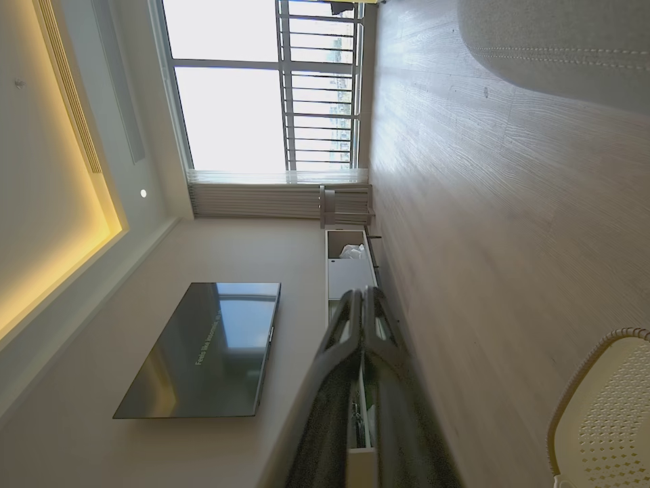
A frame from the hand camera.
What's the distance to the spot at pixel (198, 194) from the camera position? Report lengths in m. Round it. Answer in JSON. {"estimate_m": 3.7}
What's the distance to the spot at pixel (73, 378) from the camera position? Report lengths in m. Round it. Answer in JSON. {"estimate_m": 2.1}
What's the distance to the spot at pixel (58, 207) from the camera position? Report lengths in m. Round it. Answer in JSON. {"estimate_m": 2.7}
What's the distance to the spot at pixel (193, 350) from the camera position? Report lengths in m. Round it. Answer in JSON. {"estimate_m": 2.2}
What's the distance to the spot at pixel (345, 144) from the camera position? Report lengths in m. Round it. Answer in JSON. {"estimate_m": 3.7}
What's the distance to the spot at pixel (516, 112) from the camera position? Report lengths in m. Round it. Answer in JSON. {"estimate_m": 0.8}
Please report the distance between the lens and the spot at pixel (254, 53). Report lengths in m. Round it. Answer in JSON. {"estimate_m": 3.3}
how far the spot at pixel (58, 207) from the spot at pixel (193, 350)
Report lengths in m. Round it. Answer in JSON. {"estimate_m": 1.6}
